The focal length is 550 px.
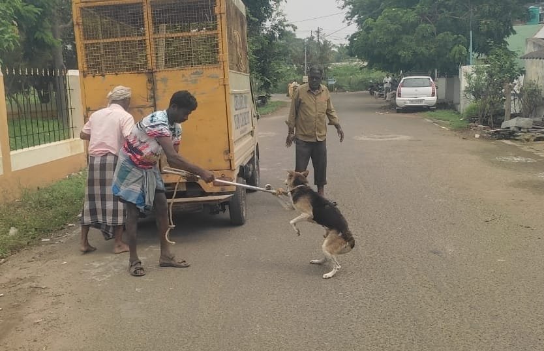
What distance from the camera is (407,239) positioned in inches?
233

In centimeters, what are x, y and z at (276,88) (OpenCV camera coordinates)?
(26, -470, 2989)

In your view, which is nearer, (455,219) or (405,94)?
(455,219)

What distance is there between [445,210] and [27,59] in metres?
16.2

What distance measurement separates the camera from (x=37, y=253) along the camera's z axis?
5914 mm

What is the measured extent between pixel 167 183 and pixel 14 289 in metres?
1.88

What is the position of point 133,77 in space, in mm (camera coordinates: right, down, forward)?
(-1480, -1048, 5910)

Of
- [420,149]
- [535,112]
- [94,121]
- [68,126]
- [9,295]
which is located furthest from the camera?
[535,112]

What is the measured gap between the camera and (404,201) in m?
7.62

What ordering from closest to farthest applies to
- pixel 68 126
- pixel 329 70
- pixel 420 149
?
pixel 68 126
pixel 420 149
pixel 329 70

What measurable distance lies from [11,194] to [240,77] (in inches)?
146

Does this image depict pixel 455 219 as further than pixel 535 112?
No

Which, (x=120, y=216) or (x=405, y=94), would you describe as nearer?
(x=120, y=216)

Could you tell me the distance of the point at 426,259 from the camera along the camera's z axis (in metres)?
5.22

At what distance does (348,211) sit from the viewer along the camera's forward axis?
23.6 ft

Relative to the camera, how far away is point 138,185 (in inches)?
194

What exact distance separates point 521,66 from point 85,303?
17338mm

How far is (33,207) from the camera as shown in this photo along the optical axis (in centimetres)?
752

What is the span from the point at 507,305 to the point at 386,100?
31.2m

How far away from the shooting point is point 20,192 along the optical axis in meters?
8.06

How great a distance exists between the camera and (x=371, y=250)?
18.3ft

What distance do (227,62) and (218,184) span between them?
53.7 inches

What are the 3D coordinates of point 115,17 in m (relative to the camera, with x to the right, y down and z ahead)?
(-1.66, -1.68, 5.88)
